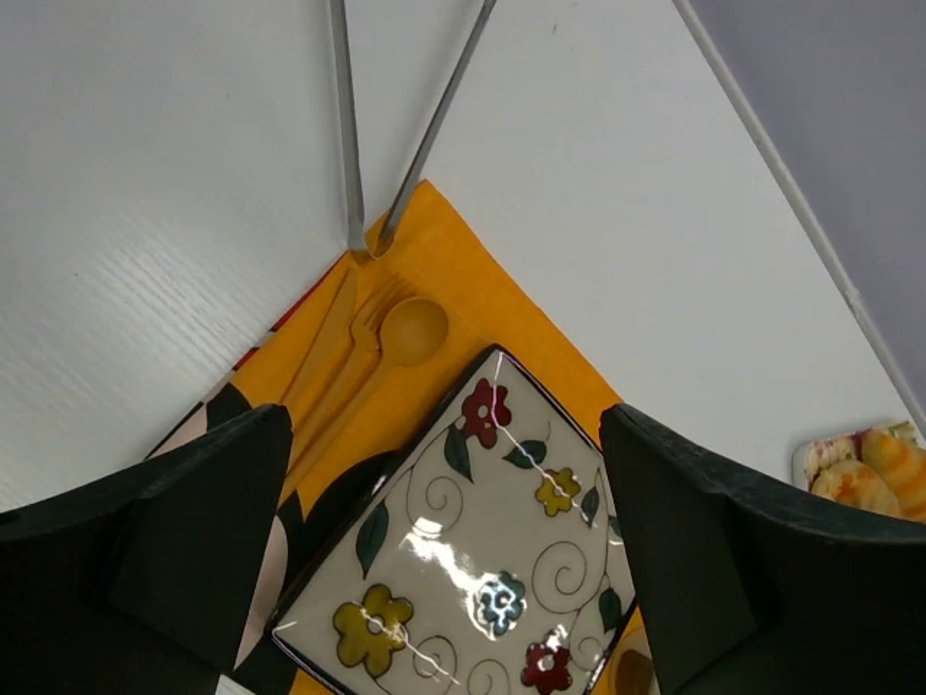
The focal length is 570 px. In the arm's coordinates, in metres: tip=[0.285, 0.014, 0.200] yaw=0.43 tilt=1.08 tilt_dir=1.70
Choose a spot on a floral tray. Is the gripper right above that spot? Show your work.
Floral tray: at (478, 578)
Spot straight below the gripper: (290, 419)
Gap right in the picture ≈ 0.116 m
Gap up in the picture ≈ -0.099 m
Picture right, in the arm's axes = (cos(yaw), sin(yaw)) = (cos(0.43), sin(0.43)) = (0.909, 0.417)
Picture up, in the arm's axes = (-sin(yaw), cos(yaw)) = (-0.417, 0.909)
Move = gap right · picture right + gap up · picture up = 0.116 · (0.909, 0.417) + (-0.099) · (-0.417, 0.909) = (0.147, -0.042) m
Target = tip + move = (0.285, 0.014) + (0.147, -0.042) = (0.432, -0.028) m
Distance to move = √(0.147² + (-0.042)²) = 0.153 m
Lined up (within 0.02 m)? 0.153 ≥ 0.02, so no
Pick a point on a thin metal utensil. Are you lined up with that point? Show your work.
Thin metal utensil: at (413, 174)
Spot straight below the gripper: (290, 419)
Gap right in the picture ≈ 0.068 m
Gap up in the picture ≈ 0.151 m
Picture right, in the arm's axes = (cos(yaw), sin(yaw)) = (cos(0.43), sin(0.43)) = (0.909, 0.417)
Picture up, in the arm's axes = (-sin(yaw), cos(yaw)) = (-0.417, 0.909)
Move = gap right · picture right + gap up · picture up = 0.068 · (0.909, 0.417) + 0.151 · (-0.417, 0.909) = (-0.001, 0.166) m
Target = tip + move = (0.285, 0.014) + (-0.001, 0.166) = (0.284, 0.180) m
Distance to move = √((-0.001)² + 0.166²) = 0.166 m
Lined up (within 0.02 m)? 0.166 ≥ 0.02, so no
